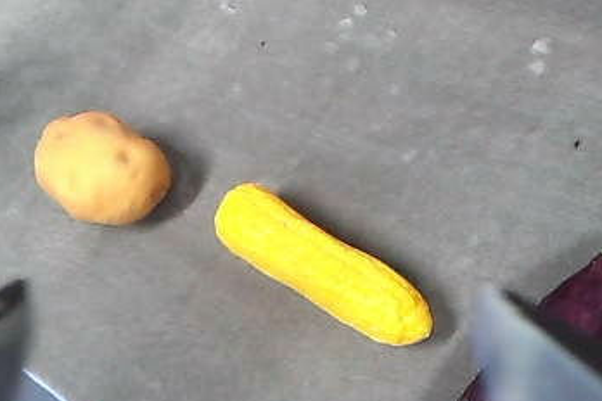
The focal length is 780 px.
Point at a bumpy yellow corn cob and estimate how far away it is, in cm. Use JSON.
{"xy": [260, 227], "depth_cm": 40.3}
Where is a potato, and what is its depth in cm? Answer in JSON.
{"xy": [106, 171], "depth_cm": 44.5}
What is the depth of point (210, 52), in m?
0.539
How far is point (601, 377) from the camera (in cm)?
9.7
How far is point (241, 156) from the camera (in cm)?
47.9
